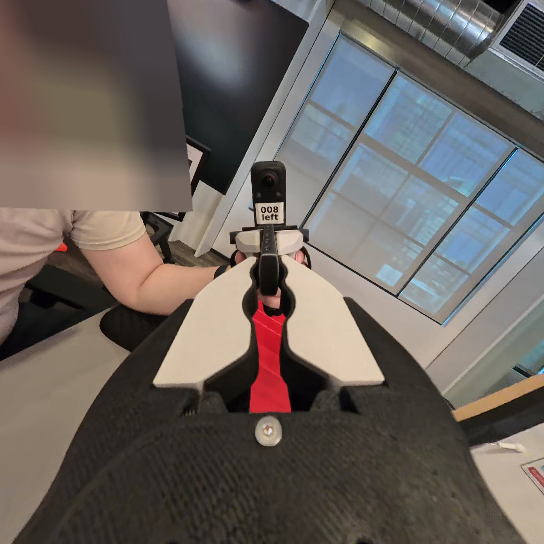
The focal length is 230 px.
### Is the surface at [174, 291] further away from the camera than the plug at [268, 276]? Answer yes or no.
yes

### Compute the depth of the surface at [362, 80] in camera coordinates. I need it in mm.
approx. 2471 mm

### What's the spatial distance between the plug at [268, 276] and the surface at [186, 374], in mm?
approx. 56 mm

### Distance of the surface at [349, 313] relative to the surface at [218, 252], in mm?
approx. 3082 mm

